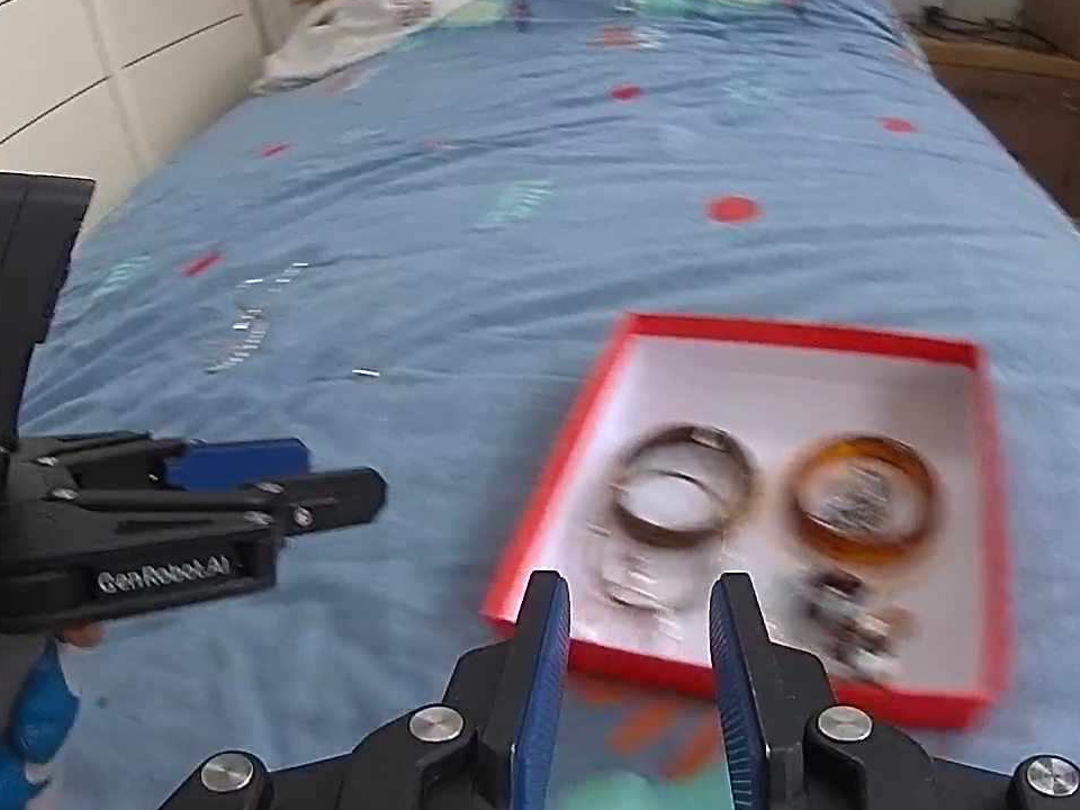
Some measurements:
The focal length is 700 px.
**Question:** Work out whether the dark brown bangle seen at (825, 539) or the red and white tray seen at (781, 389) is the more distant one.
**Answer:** The red and white tray.

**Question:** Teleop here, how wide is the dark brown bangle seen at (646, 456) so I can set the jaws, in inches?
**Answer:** 2.8 in.

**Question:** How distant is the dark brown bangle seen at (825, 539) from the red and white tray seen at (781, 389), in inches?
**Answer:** 4.3 in.

